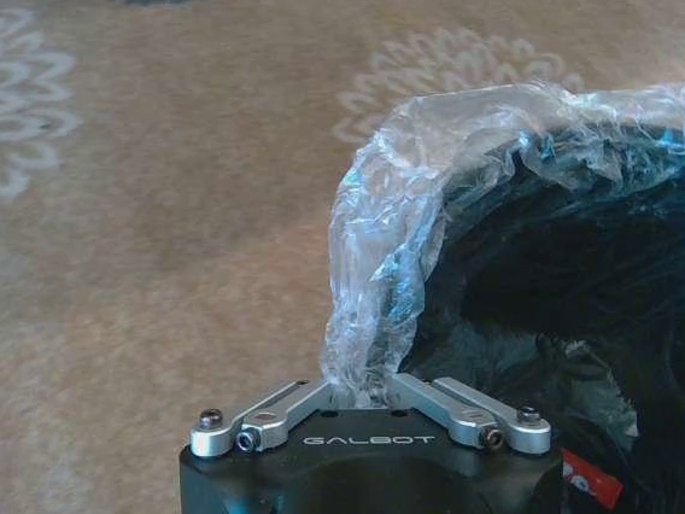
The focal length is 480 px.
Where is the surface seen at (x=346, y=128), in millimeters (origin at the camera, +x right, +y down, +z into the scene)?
(5, -164, 607)

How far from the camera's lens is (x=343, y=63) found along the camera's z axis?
0.659 meters

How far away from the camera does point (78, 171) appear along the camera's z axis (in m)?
0.510

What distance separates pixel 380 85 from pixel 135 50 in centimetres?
32.4

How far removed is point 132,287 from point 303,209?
0.199 meters

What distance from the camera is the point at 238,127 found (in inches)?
22.68

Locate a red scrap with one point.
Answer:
[592,484]

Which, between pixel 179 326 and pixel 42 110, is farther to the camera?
pixel 42 110

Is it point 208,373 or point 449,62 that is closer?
point 208,373

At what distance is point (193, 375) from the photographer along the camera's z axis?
43.6cm

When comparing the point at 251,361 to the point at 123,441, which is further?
the point at 251,361

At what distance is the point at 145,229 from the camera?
19.42 inches

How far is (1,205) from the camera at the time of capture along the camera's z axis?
0.476 meters

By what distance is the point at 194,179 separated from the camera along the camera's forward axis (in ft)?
1.746

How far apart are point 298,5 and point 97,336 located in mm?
543

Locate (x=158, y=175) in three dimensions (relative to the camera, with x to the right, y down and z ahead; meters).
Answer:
(-0.206, -0.091, 0.526)

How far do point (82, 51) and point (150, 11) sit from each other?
0.113 metres

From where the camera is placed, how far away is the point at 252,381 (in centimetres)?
44.4
